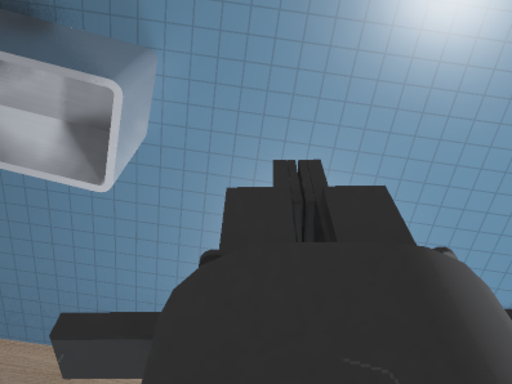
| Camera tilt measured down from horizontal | 58° |
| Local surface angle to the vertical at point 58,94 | 90° |
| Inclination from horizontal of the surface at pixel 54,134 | 90° |
